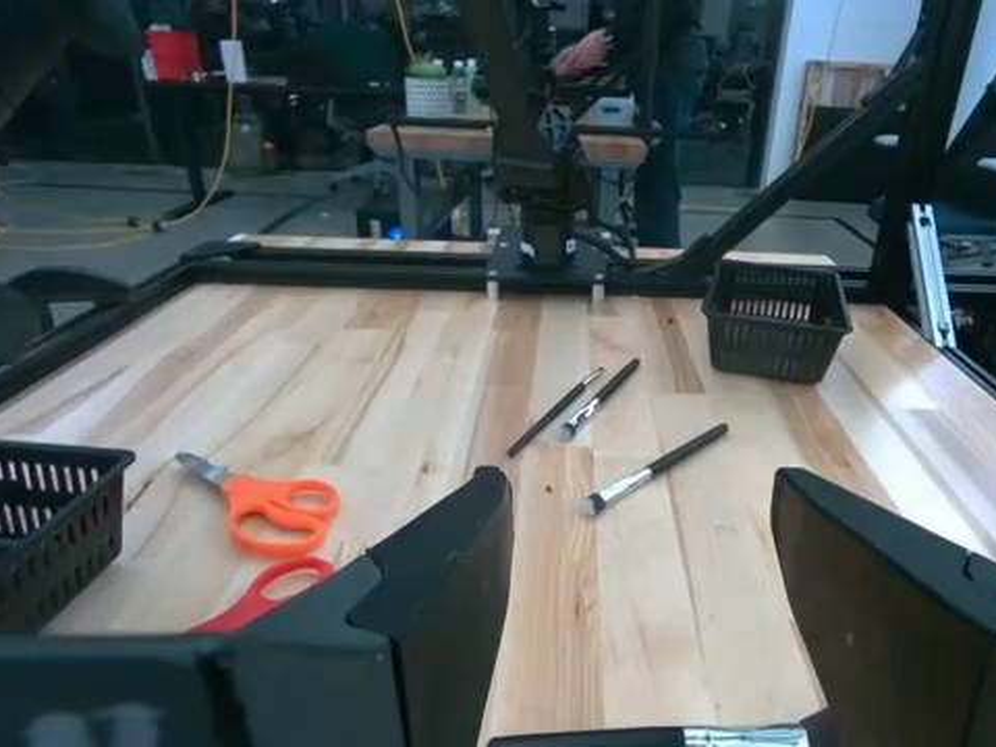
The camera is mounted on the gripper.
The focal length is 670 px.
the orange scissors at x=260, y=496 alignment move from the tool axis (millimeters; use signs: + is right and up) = (-195, -132)
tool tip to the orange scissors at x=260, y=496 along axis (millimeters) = 228
